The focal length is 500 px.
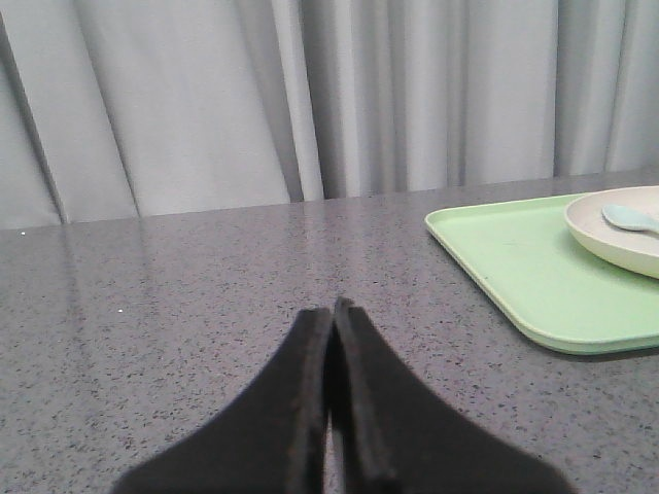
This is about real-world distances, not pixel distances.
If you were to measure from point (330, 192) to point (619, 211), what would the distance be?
33.8 cm

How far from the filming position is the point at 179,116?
621mm

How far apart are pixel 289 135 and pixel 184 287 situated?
0.943 feet

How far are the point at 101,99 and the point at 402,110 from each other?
36.6cm

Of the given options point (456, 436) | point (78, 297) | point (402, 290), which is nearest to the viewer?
point (456, 436)

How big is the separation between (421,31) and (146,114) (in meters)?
0.345

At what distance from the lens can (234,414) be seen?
0.073 m

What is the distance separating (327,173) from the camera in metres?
0.666

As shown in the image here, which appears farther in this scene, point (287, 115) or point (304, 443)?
point (287, 115)

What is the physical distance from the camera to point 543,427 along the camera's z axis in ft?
0.772

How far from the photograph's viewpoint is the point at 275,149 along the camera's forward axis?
64.3cm

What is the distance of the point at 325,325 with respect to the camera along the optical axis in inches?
4.23

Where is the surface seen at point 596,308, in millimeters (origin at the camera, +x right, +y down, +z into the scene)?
(173, 55, 331)

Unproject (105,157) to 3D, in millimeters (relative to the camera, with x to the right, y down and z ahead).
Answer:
(-275, -81, 622)

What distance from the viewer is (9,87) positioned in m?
0.591

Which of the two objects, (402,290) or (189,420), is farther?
(402,290)

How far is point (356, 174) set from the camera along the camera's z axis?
65.3 cm

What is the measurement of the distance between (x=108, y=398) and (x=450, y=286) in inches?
9.50

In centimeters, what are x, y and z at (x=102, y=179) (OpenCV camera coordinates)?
(-28.3, -5.5, 63.0)

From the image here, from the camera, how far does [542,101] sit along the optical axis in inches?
25.09

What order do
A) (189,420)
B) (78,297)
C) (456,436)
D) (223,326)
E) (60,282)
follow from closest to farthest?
1. (456,436)
2. (189,420)
3. (223,326)
4. (78,297)
5. (60,282)

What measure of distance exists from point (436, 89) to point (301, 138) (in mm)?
176
